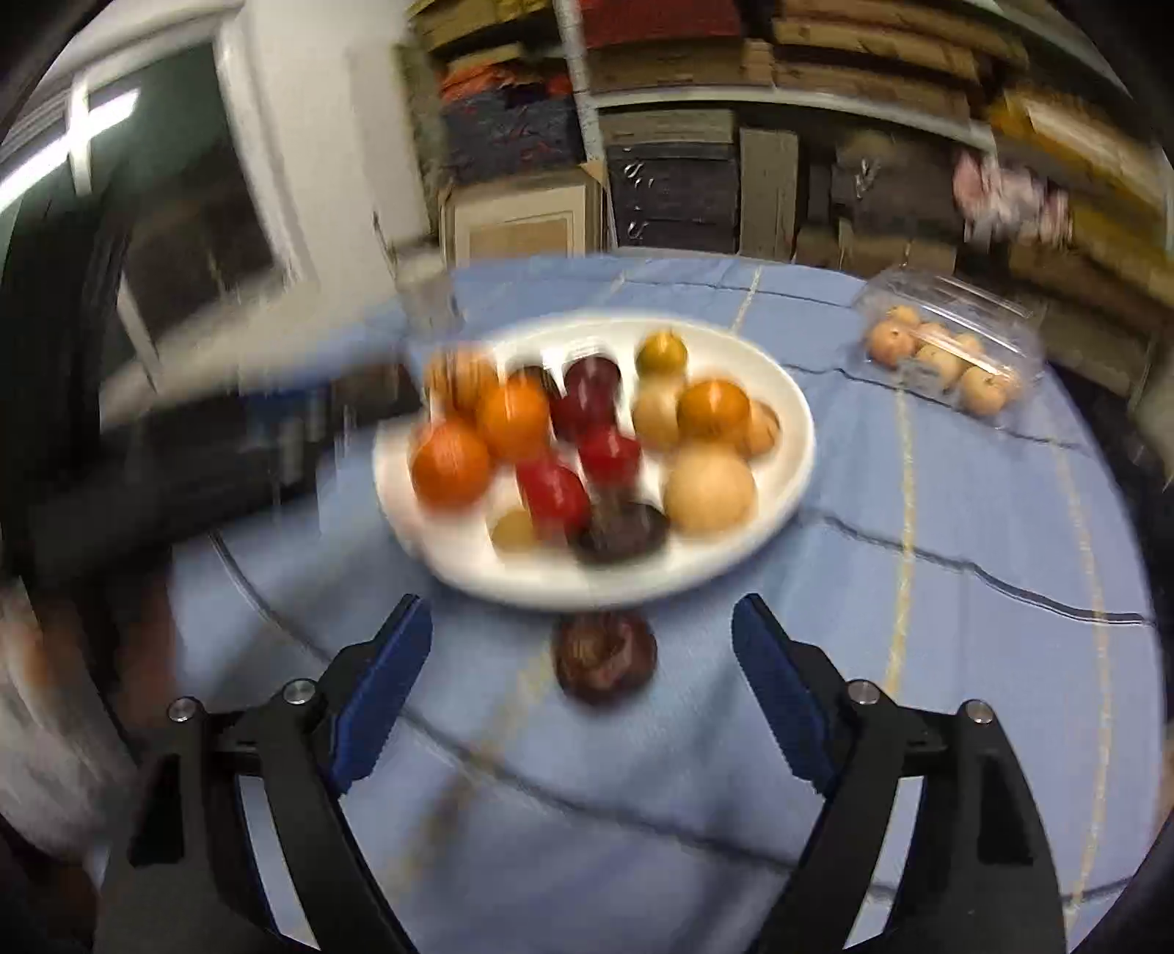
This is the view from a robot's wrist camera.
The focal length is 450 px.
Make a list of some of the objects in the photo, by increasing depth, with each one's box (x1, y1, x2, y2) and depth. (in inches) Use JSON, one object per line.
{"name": "red fruit", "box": [517, 459, 591, 537], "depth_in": 7.5}
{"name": "dark purple fruit", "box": [570, 500, 668, 565], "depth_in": 7.5}
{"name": "round beige fruit", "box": [663, 444, 756, 536], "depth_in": 7.7}
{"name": "orange fruit", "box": [677, 379, 751, 441], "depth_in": 8.0}
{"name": "white oval plate", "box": [373, 311, 815, 611], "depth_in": 8.8}
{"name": "orange fruit", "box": [410, 420, 492, 510], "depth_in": 8.9}
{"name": "red fruit", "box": [578, 426, 641, 487], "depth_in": 8.9}
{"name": "round beige fruit", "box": [734, 401, 781, 459], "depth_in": 8.9}
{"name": "orange fruit", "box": [477, 378, 550, 462], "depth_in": 9.5}
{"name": "round beige fruit", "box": [631, 377, 685, 451], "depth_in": 9.5}
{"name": "red fruit", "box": [550, 382, 616, 443], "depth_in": 9.9}
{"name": "round beige fruit", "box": [916, 344, 966, 390], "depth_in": 10.1}
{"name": "round beige fruit", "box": [886, 305, 922, 328], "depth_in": 11.0}
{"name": "round beige fruit", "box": [867, 320, 917, 368], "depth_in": 11.6}
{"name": "black drawer box", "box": [616, 211, 737, 254], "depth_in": 48.5}

